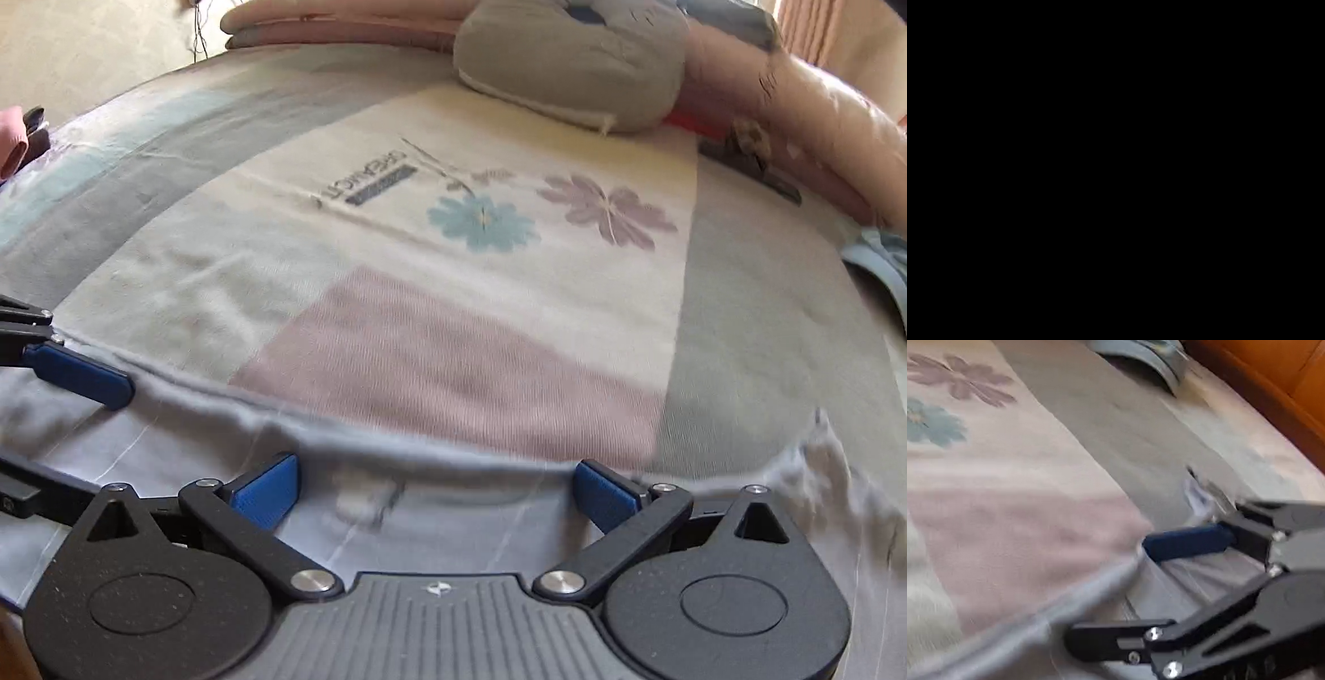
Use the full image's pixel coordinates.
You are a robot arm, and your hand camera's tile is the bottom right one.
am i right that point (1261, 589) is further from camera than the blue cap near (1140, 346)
No

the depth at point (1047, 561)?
25.1 cm

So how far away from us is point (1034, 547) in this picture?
25.4 cm

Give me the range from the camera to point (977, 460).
29.8 cm

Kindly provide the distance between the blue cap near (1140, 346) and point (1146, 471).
36.3 cm

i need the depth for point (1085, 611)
22.1 cm

